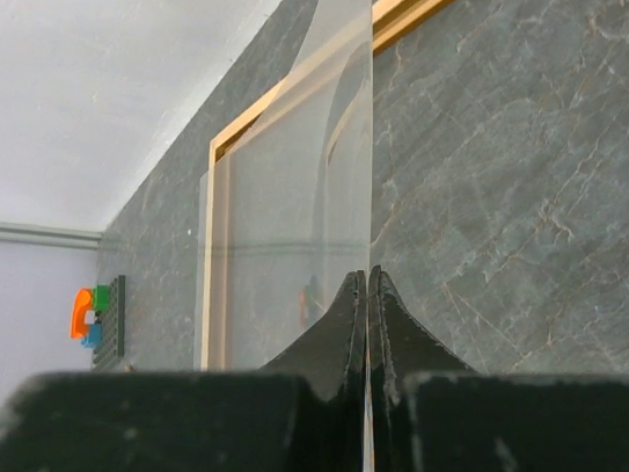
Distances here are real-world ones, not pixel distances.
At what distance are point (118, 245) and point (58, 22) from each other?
41.3 cm

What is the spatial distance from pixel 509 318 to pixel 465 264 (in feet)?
0.125

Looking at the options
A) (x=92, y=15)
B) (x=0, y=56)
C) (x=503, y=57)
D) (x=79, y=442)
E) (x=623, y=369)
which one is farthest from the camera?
(x=0, y=56)

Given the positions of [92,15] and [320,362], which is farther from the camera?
[92,15]

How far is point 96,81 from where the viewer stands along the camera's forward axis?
63.2 cm

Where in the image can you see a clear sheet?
[292, 178]

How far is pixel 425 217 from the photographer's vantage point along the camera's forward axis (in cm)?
28.6

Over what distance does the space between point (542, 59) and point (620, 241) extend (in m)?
0.098

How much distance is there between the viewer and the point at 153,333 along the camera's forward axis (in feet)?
2.188

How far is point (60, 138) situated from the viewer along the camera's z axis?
29.20 inches

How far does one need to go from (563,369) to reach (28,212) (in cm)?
97.5

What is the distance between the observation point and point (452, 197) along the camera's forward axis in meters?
0.270

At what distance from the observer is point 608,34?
20.4 cm

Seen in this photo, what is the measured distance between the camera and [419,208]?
0.291 meters

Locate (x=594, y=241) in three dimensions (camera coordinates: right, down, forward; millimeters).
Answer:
(119, 3, 200)

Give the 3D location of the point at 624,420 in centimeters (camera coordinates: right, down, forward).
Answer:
(2.0, 1.2, 3.0)

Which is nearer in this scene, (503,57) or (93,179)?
(503,57)

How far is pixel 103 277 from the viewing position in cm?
94.1
